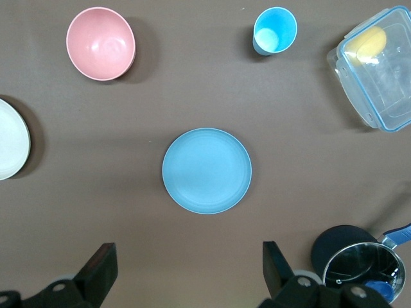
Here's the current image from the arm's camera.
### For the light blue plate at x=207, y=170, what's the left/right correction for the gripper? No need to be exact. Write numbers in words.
Right by fifteen millimetres

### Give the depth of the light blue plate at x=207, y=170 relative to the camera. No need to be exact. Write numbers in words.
Five hundred seventy millimetres

